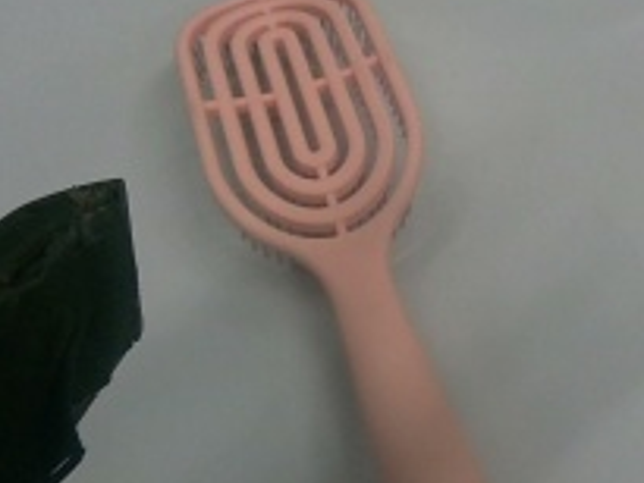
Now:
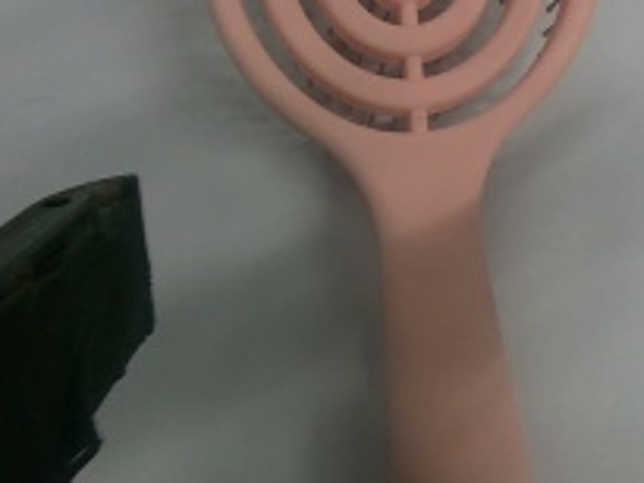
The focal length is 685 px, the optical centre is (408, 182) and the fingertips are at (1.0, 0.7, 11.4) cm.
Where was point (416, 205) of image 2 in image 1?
[348, 275]
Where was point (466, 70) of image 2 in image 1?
[360, 193]
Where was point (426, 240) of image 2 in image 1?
[358, 294]
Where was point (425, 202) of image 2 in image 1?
[353, 272]
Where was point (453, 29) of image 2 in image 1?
[348, 175]
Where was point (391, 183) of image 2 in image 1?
[330, 266]
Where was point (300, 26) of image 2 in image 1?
[261, 190]
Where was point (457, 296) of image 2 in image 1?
[383, 321]
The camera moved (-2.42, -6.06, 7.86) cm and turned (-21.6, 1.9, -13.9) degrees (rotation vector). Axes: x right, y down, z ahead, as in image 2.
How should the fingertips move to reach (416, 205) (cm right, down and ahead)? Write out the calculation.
In image 1: (348, 275)
Lens distortion: small
Corrected for the turn = (348, 275) rotated by (21.6, -1.9, 13.9) degrees = (334, -6)
Parallax in y = -6 − 205 = -211 px
Pixels from centre = -6 − 182 = -188 px
Depth = (focal length × move down − pixels from centre × move ahead) / parallax = (685 × (-6.06) − (-188) × 7.86) / (-211) = (-4151.1 − (-1477.68)) / (-211) = -2673.42 / (-211) = 12.7 cm
Right of the camera = (x − centre x) × depth / focal length = (416 − 408) × 12.7 / 685 = 0.1 cm
Down from the camera = (y − centre y) × depth / focal length = (205 − 182) × 12.7 / 685 = 0.4 cm
Offset = (right, down, depth) − fingertips = (0.1, 0.4, 12.7) − (1.0, 0.7, 11.4) = (-0.9, -0.3, 1.3) cm
Between the fingers? maybe
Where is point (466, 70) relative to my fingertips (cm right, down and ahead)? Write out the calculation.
In image 1: (360, 193)
Lens distortion: small
Corrected for the turn = (360, 193) rotated by (21.6, -1.9, 13.9) degrees = (365, -90)
Parallax in y = -90 − 70 = -160 px
Pixels from centre = -90 − 182 = -272 px
Depth = (focal length × move down − pixels from centre × move ahead) / parallax = (685 × (-6.06) − (-272) × 7.86) / (-160) = (-4151.1 − (-2137.92)) / (-160) = -2013.18 / (-160) = 12.6 cm
Right of the camera = (x − centre x) × depth / focal length = (466 − 408) × 12.6 / 685 = 1.1 cm
Down from the camera = (y − centre y) × depth / focal length = (70 − 182) × 12.6 / 685 = -2.1 cm
Offset = (right, down, depth) − fingertips = (1.1, -2.1, 12.6) − (1.0, 0.7, 11.4) = (0.1, -2.8, 1.2) cm
Between the fingers? no
